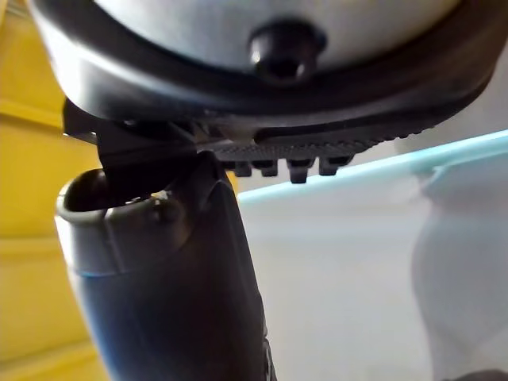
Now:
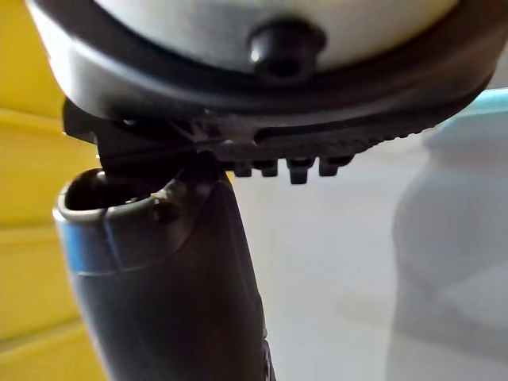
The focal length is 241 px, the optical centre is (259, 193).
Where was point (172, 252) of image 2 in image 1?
on the gripper
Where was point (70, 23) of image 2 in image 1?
on the gripper
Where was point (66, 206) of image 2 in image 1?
on the gripper
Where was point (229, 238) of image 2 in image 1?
on the gripper
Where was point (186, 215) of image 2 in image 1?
on the gripper
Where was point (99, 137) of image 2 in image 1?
on the gripper
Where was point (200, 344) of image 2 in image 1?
on the gripper
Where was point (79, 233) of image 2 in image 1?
on the gripper
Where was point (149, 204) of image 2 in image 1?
on the gripper
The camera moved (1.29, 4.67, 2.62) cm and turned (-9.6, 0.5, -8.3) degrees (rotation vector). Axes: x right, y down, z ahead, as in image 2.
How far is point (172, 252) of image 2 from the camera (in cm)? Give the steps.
Match in image 1: it moves with the camera, so can't triangulate
Depth by eye: about 4.9 cm
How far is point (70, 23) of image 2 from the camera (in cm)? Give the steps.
Match in image 1: it moves with the camera, so can't triangulate
Depth by eye: about 4.8 cm
